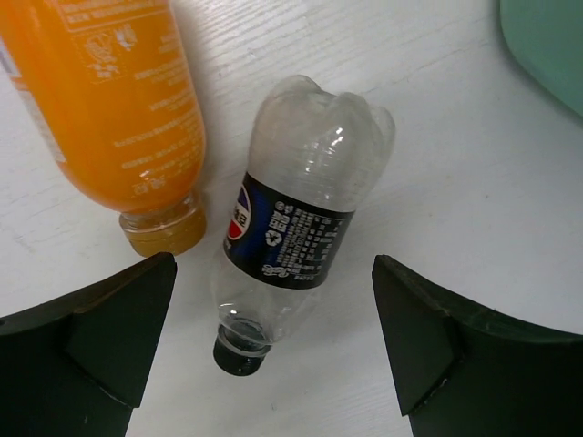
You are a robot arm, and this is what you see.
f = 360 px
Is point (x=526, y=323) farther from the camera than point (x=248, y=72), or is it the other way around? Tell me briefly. For point (x=526, y=323) versus point (x=248, y=72), the deeper object is point (x=248, y=72).
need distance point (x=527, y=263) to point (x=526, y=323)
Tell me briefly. Point (x=527, y=263) and point (x=526, y=323) sit about 19.1 cm from each other.
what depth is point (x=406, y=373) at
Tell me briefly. The camera's distance to point (x=406, y=373) comes out to 10.7 cm.
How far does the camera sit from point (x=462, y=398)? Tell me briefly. Looking through the camera, point (x=462, y=398) is about 7.3 cm away.
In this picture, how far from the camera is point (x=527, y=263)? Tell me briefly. From the lens, point (x=527, y=263) is about 23.5 cm away.
